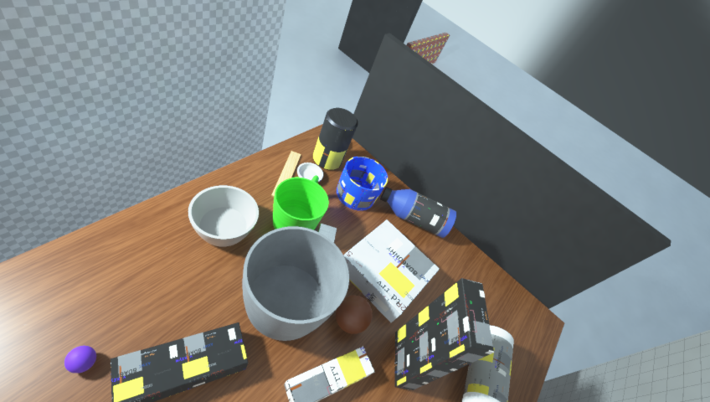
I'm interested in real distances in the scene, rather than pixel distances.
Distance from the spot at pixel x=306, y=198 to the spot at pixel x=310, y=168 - 111 millimetres
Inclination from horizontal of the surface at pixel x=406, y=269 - 0 degrees
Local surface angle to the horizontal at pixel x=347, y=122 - 1 degree
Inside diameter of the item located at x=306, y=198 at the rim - 87 millimetres
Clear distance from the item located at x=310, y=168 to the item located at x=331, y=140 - 11 millimetres
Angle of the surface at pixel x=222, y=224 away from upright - 90 degrees
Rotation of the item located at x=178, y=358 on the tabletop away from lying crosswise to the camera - 24 degrees
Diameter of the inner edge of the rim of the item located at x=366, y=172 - 85 millimetres
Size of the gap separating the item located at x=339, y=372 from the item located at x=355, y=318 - 20 millimetres
